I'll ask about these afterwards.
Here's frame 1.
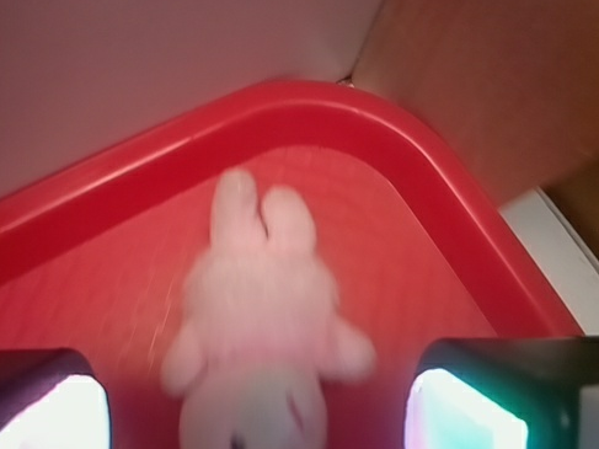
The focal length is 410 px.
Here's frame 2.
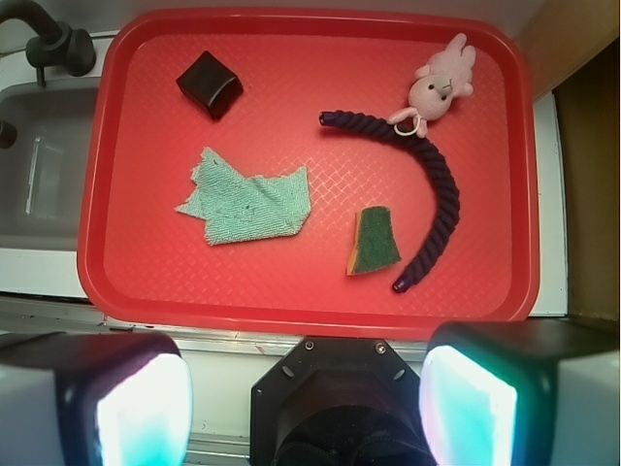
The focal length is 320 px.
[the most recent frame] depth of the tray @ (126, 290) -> approx. 28.6 centimetres
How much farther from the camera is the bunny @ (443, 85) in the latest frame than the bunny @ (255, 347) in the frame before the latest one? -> 16.6 centimetres
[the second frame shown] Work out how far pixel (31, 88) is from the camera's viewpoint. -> approx. 31.3 centimetres
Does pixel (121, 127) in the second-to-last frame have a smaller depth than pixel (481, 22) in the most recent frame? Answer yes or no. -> yes
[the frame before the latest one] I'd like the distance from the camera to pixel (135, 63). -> approx. 11.0 centimetres
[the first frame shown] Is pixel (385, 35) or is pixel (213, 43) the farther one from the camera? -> pixel (385, 35)
